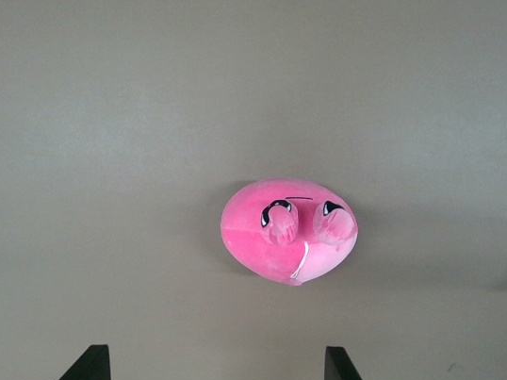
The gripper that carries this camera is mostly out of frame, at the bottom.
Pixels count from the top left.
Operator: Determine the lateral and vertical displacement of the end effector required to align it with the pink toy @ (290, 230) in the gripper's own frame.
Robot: right: 6.6 centimetres, up: 4.0 centimetres
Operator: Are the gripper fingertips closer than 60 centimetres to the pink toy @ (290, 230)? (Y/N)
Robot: Y
